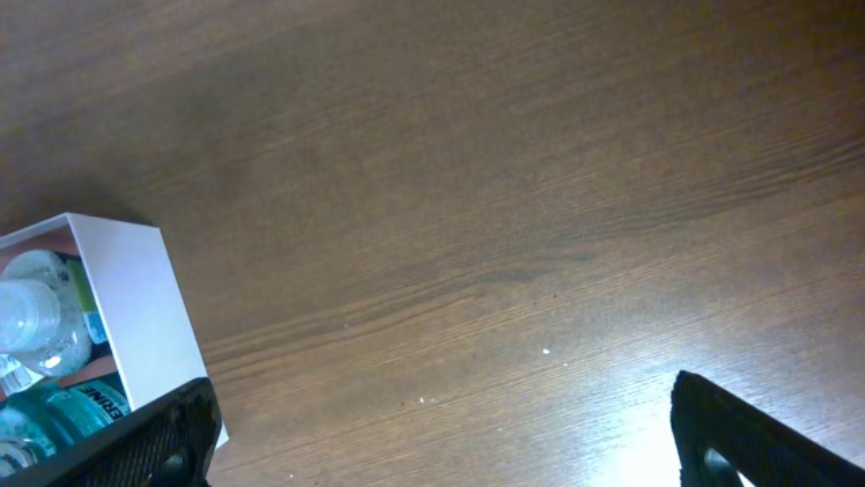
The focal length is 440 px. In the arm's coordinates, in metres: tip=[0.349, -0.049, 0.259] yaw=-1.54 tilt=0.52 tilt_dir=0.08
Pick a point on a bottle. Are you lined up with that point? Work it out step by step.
Bottle: at (46, 333)
Where the gripper would land: (440, 315)
Offset right in the image: about -0.231 m
Offset up in the image: about -0.004 m
Image right, in the arm's axes = (cos(yaw), sin(yaw)) = (cos(-1.54), sin(-1.54)) = (0.031, -1.000)
Image up, in the arm's axes = (-sin(yaw), cos(yaw)) = (1.000, 0.031)
Move = offset right * image right + offset up * image up = -0.231 * (0.031, -1.000) + (-0.004) * (1.000, 0.031) = (-0.011, 0.231) m
New position = tip + move = (0.349, -0.049) + (-0.011, 0.231) = (0.338, 0.182) m
Length of the move = sqrt((-0.011)^2 + 0.231^2) = 0.231 m
Lined up (within 0.02 m)? 0.231 >= 0.02, so no
